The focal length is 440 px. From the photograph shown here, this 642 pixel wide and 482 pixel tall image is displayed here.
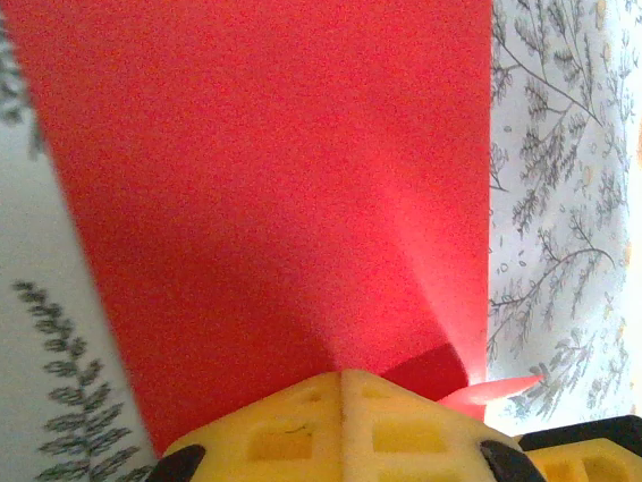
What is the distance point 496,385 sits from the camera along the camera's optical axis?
150 mm

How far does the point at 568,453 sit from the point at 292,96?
12.9 cm

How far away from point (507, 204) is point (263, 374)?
0.327ft

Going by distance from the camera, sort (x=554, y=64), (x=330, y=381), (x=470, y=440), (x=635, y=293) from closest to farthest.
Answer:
(x=470, y=440)
(x=330, y=381)
(x=554, y=64)
(x=635, y=293)

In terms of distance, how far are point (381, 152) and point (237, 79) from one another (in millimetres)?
37

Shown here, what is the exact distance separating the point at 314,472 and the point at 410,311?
58 millimetres

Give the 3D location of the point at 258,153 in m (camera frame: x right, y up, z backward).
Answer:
(-0.011, 0.015, -0.076)

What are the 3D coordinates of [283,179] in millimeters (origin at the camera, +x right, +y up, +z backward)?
(-7, 11, -80)

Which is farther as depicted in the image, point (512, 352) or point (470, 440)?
point (512, 352)

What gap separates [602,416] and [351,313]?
9.61 inches

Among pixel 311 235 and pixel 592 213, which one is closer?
pixel 311 235

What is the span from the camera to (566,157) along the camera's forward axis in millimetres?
170

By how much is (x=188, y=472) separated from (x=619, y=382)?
0.305m

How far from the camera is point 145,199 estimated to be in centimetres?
6.5

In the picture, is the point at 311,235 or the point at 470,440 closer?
the point at 470,440

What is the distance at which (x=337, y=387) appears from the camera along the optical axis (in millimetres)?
83

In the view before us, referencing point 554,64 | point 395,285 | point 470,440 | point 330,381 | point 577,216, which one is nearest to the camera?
point 470,440

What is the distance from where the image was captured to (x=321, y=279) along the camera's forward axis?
3.52 inches

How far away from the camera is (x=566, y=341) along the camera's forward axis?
0.197 metres

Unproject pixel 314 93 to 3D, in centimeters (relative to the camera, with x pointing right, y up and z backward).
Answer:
(-0.1, 2.8, -8.2)

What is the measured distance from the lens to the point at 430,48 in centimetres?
10.3

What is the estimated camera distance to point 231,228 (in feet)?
0.245

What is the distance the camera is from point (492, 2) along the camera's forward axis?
0.398 ft
